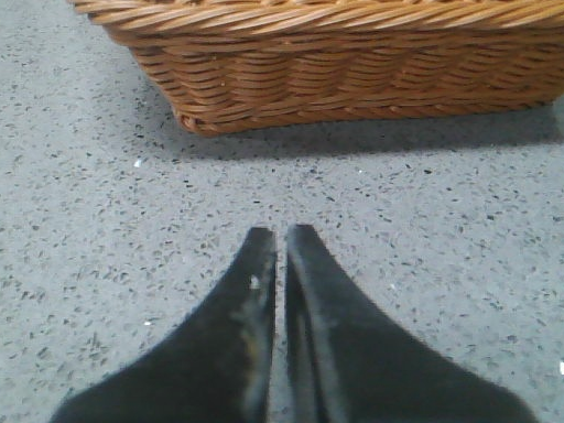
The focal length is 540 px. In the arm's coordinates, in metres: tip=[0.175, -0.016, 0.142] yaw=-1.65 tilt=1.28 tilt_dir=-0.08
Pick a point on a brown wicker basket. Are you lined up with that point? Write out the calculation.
Brown wicker basket: at (270, 9)
Going straight down, the gripper lands at: (267, 383)
Gap right in the picture ≈ -0.005 m
Gap up in the picture ≈ 0.086 m
Picture right, in the arm's axes = (cos(yaw), sin(yaw)) = (cos(-1.65), sin(-1.65)) = (-0.079, -0.997)
Picture up, in the arm's axes = (-sin(yaw), cos(yaw)) = (0.997, -0.079)
Move = gap right * picture right + gap up * picture up = -0.005 * (-0.079, -0.997) + 0.086 * (0.997, -0.079) = (0.086, -0.002) m
Goal = tip + move = (0.175, -0.016) + (0.086, -0.002) = (0.261, -0.018) m
Distance to move = sqrt(0.086^2 + (-0.002)^2) = 0.086 m
Lined up (within 0.02 m)? 0.086 >= 0.02, so no
